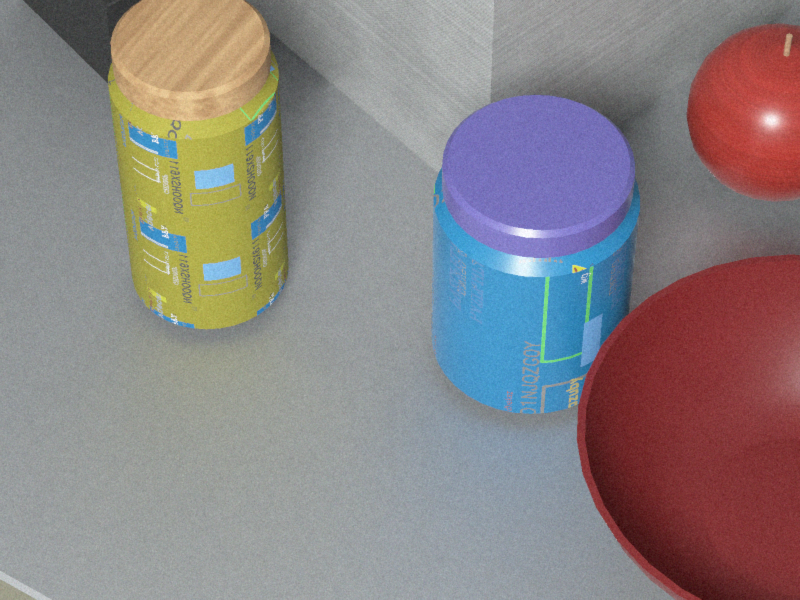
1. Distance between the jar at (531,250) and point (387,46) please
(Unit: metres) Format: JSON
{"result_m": 0.166}
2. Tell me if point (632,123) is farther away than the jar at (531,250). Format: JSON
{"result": true}
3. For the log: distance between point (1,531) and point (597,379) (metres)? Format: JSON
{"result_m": 0.229}
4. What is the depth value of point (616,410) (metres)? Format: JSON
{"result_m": 0.979}
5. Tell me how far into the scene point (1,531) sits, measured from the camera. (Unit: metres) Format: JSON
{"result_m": 0.986}
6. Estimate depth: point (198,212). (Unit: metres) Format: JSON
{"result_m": 0.985}
